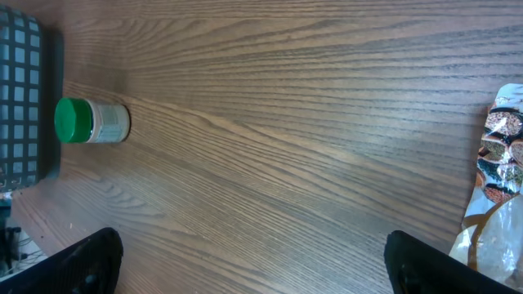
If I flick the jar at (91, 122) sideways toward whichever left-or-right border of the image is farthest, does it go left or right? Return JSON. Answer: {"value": "right"}
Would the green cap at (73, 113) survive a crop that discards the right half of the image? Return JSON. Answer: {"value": "yes"}
